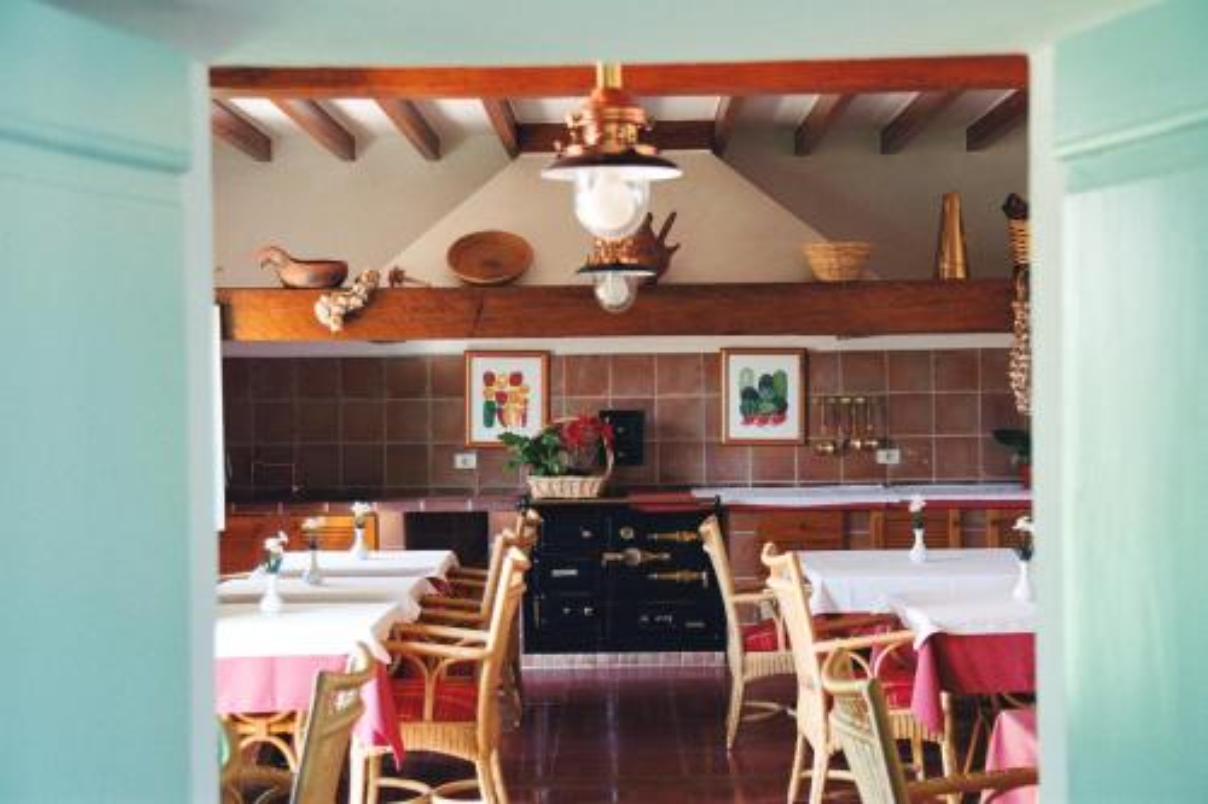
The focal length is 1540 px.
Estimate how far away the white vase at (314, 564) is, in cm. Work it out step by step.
Edge pixels: (309, 549), (315, 586)
Real span ≈ 15.3 cm
Span in pixels = √((315 − 309)² + (586 − 549)²) = 37 px
Distance = focal length × real span ÷ span in pixels = 1540 × 15.3 ÷ 37 = 636.8 cm
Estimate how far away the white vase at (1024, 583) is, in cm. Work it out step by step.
Edge pixels: (1022, 559), (1022, 601)
Real span ≈ 14.5 cm
Span in pixels = 601 − 559 = 42 px
Distance = focal length × real span ÷ span in pixels = 1540 × 14.5 ÷ 42 = 531.7 cm
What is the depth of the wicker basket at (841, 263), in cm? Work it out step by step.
Edge pixels: (804, 255), (870, 255)
Real span ≈ 35.3 cm
Span in pixels = 870 − 804 = 66 px
Distance = focal length × real span ÷ span in pixels = 1540 × 35.3 ÷ 66 = 823.7 cm
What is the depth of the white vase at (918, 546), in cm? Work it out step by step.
Edge pixels: (920, 528), (917, 563)
Real span ≈ 15.0 cm
Span in pixels = √((920 − 917)² + (563 − 528)²) = 35 px
Distance = focal length × real span ÷ span in pixels = 1540 × 15.0 ÷ 35 = 660.0 cm
